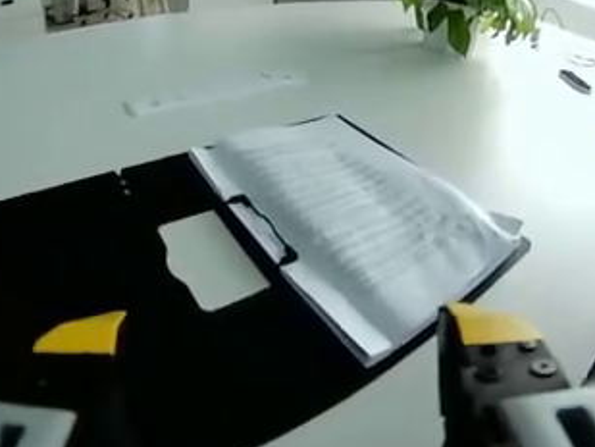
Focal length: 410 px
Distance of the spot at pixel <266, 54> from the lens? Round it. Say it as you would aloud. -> Seventy-four centimetres.
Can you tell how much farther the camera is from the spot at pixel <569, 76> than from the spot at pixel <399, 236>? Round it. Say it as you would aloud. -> Forty-five centimetres.
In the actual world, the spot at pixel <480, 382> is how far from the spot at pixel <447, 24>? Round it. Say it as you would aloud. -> Eighty-six centimetres.
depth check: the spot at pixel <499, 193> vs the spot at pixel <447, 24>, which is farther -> The spot at pixel <447, 24>.
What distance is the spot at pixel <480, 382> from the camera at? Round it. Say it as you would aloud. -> Eight centimetres.
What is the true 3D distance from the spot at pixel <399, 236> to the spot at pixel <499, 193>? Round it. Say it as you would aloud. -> Seventeen centimetres.
